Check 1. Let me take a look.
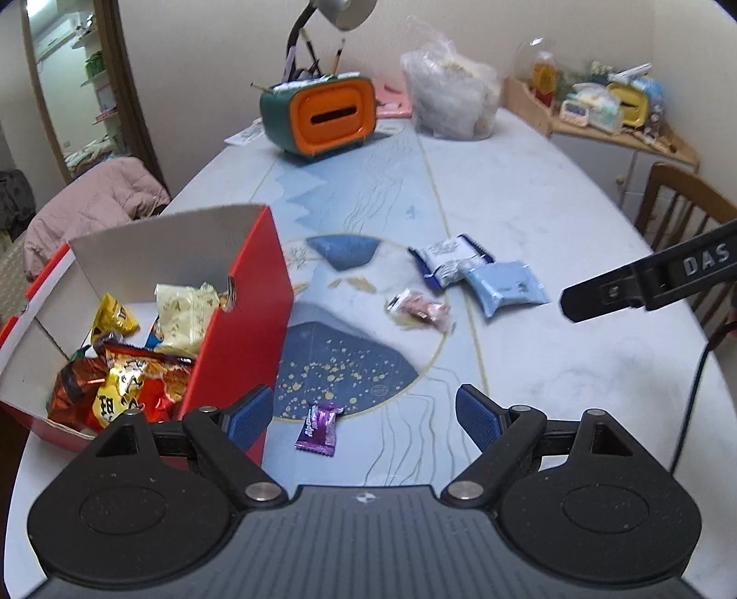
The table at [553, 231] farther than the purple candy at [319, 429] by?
about 16.4 cm
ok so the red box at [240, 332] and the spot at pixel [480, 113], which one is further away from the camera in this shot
the spot at pixel [480, 113]
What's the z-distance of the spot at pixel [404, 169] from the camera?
about 54.8 cm
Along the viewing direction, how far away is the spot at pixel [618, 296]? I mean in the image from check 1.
about 11.7 cm
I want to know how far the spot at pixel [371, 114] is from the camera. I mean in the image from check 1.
about 60.0 cm
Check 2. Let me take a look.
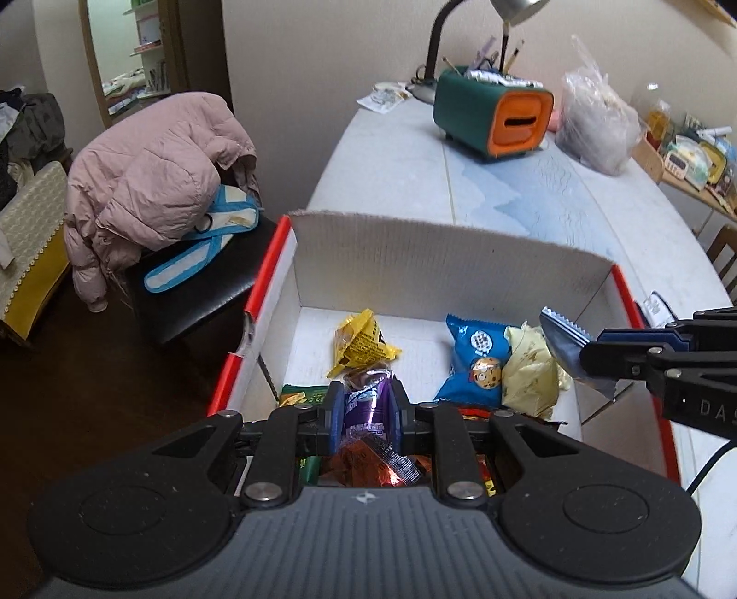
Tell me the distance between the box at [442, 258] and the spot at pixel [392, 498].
about 22.9 cm
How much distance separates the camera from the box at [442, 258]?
about 26.7 cm
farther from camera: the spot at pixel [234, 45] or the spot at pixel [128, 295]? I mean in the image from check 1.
the spot at pixel [234, 45]
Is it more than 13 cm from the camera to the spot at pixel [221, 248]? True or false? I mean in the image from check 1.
true
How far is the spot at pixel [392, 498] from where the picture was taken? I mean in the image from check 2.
about 5.8 cm
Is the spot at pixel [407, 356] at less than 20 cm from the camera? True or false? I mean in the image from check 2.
false
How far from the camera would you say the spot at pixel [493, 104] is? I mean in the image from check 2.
about 43.7 cm
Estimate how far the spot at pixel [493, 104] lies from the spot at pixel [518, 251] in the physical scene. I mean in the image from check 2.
about 33.5 cm
